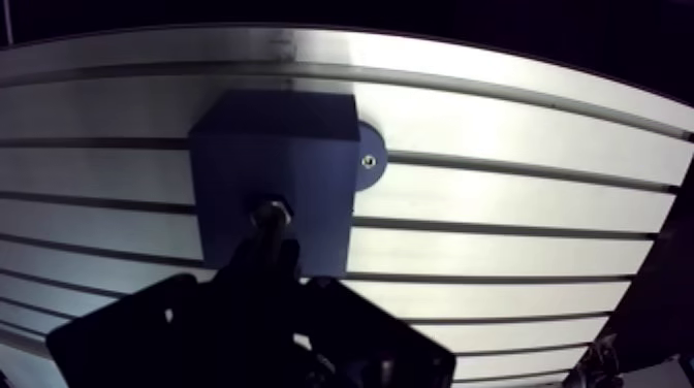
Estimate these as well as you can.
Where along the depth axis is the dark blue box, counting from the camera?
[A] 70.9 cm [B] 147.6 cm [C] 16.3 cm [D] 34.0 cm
C
